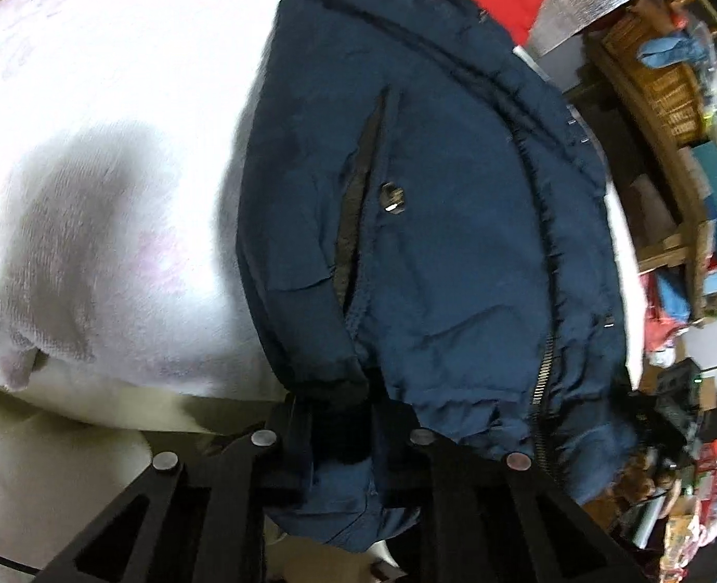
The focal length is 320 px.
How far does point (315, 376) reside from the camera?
0.11 metres

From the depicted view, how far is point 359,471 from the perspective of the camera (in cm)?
10.0

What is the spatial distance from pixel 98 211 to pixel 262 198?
10.9cm

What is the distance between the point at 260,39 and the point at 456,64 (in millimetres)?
174

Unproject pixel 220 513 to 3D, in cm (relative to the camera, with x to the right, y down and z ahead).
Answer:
(-2.7, 4.5, 4.9)

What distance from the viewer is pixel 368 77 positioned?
18.1 cm

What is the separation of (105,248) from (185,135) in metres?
0.09

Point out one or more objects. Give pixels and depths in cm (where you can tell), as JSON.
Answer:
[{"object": "navy jacket", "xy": [441, 228]}, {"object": "small metal snap", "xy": [392, 200], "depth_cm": 16.8}, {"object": "white fluffy blanket", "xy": [93, 119], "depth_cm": 13.4}, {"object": "wooden shelf", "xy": [668, 165]}]

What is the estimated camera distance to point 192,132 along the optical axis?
0.16 meters

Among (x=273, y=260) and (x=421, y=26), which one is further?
(x=421, y=26)

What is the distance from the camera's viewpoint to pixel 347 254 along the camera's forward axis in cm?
14.7

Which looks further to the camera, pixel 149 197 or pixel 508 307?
pixel 508 307

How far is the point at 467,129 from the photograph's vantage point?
21.2 cm

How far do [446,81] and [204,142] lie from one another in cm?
19.4

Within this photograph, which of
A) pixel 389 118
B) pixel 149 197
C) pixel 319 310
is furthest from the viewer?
pixel 389 118

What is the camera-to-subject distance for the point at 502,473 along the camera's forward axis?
0.206ft

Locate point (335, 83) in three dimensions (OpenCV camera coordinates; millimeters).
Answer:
(-12, -131, 169)

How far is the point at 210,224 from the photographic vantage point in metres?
0.16
